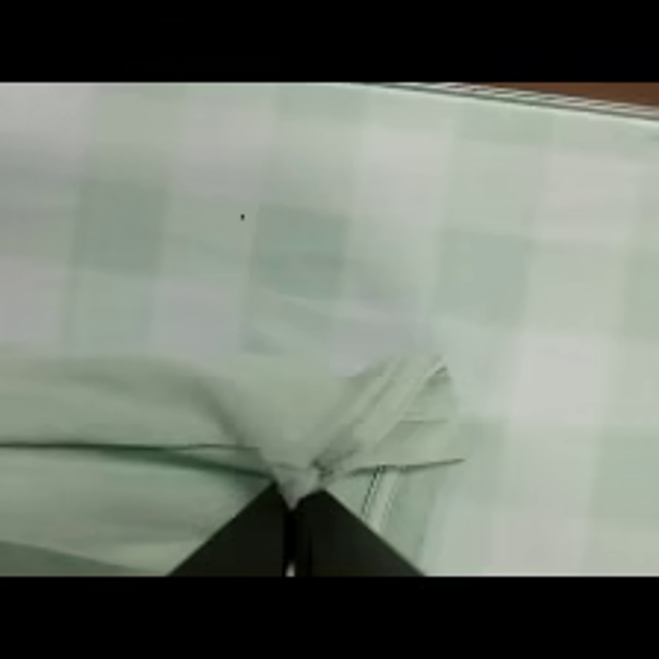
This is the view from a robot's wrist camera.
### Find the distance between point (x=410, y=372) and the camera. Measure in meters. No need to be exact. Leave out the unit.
0.29

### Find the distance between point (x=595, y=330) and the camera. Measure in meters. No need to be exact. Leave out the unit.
0.29

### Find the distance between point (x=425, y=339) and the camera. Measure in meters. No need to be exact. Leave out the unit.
0.29

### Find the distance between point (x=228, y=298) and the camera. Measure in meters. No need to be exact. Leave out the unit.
0.29

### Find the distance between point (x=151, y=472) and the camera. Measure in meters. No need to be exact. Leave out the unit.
0.28

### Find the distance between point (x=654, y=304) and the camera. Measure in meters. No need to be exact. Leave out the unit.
0.29

